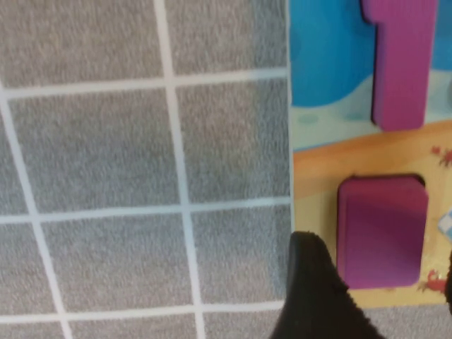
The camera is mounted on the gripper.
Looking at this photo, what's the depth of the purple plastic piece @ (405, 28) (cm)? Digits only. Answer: 10.2
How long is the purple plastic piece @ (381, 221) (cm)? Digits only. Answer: 3.4
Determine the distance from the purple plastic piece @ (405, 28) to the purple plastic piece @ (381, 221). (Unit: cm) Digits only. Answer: 5.1
